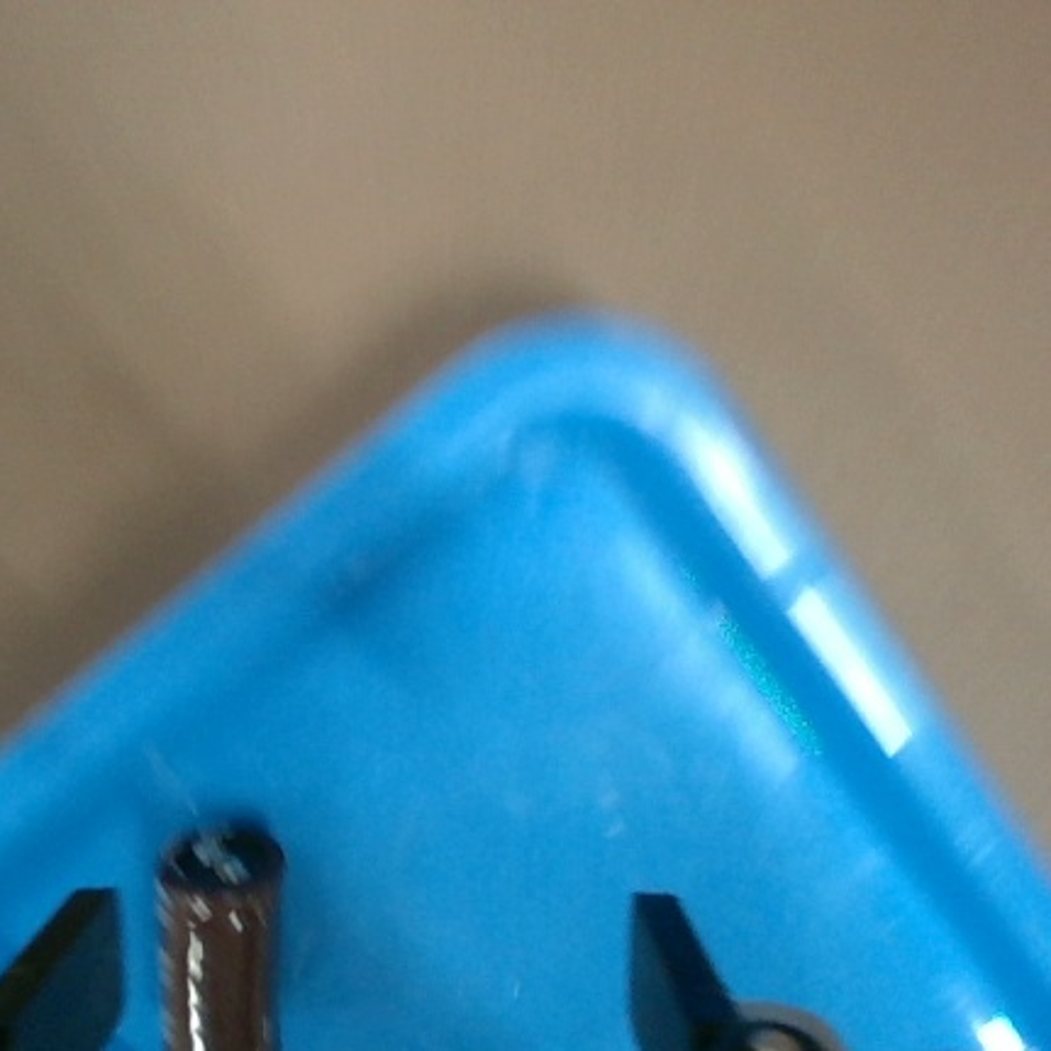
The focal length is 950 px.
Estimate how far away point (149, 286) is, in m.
0.195
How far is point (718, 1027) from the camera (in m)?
0.115
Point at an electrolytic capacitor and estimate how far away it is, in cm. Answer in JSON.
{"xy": [218, 879], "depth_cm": 20.6}
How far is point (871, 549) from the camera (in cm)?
21.8
